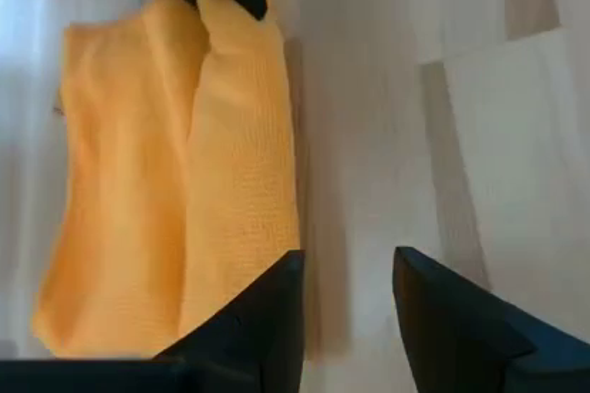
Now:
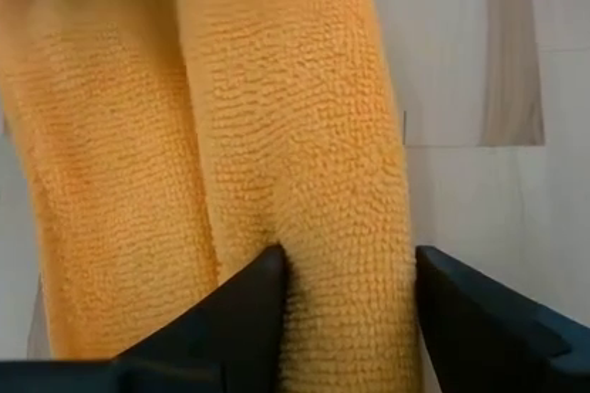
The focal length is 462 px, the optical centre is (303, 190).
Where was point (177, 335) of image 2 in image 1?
on the gripper
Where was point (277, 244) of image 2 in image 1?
moved
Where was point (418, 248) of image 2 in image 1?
on the gripper
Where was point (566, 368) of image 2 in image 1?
on the gripper
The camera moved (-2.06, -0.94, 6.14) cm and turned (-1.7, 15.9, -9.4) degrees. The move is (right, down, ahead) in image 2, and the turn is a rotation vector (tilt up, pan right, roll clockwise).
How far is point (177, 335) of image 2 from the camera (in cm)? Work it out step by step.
Same point in image 1: it moves with the camera, so can't triangulate
Depth ≈ 6.5 cm
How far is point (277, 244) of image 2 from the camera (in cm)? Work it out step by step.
Same point in image 1: it moved, so can't triangulate
Depth ≈ 10.7 cm
